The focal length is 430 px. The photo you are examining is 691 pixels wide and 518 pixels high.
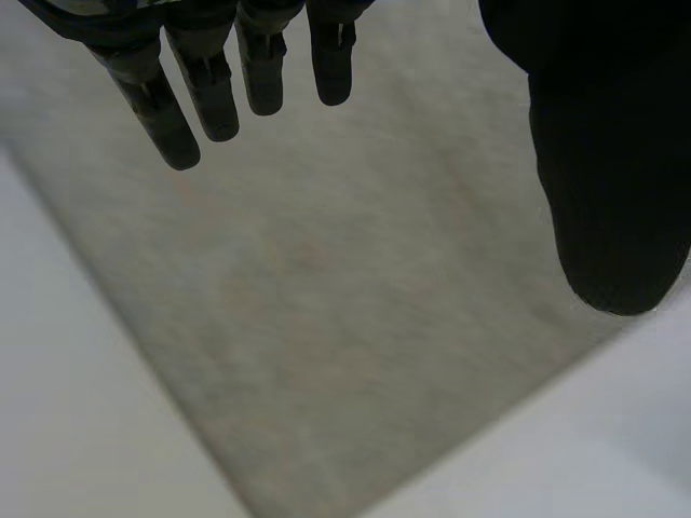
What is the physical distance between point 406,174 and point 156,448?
56.3 centimetres

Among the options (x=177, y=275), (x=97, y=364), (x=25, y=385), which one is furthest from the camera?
(x=177, y=275)

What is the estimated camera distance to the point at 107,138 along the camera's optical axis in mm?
678

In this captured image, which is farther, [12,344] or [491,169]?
[491,169]

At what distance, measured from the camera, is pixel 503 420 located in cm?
70.7

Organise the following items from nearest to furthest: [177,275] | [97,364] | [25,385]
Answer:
1. [25,385]
2. [97,364]
3. [177,275]

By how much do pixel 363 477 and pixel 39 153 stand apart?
74.5cm

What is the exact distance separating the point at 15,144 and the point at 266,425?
0.604 metres

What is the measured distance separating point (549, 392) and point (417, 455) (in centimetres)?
24.5

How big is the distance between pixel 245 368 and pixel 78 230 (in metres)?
0.349

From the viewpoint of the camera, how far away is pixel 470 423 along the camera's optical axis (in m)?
0.714

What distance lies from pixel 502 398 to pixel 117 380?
1.993 feet

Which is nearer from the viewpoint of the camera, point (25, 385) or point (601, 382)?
point (25, 385)

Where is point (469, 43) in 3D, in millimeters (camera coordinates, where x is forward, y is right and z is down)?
(712, 207, -371)

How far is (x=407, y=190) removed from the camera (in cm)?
70.8

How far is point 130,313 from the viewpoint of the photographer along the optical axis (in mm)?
681

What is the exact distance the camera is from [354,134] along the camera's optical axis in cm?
70.3

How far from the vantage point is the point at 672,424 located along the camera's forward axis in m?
0.518

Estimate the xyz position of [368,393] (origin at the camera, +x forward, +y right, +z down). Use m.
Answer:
(0.707, 0.037, 0.218)

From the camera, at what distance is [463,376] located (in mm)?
714

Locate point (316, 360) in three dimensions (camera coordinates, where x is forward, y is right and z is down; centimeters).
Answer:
(70.2, -4.9, 16.3)

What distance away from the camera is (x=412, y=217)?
0.709 m

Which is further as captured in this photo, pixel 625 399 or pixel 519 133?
pixel 519 133
